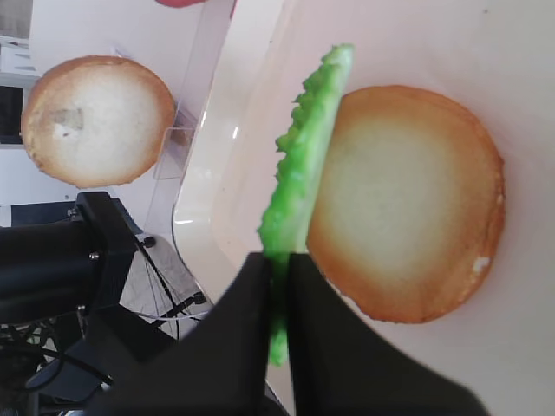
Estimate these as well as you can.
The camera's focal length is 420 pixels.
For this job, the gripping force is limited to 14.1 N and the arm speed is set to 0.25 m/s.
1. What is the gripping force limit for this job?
14.1 N
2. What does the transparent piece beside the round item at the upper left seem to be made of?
Clear plastic
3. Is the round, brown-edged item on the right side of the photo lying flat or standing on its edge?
It is lying flat.
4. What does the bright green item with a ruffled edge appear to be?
It appears to be a lettuce leaf.
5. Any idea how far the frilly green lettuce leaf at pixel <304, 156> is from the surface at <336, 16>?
4.9 inches
